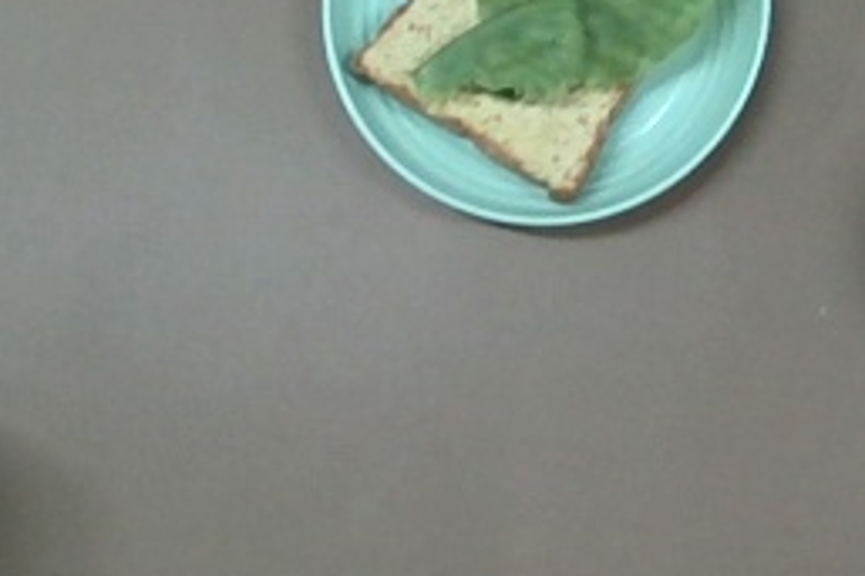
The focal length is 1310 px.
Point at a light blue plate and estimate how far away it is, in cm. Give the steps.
Location: (684, 109)
Edges: (324, 5), (769, 5)
Apparent span = 769 - 324 = 445 px
Real span ≈ 19.9 cm
Depth = focal length * real span / apparent span = 1310 * 19.9 / 445 = 58.6 cm
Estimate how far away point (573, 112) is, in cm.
57.1
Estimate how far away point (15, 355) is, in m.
0.606
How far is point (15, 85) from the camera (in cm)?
61.2
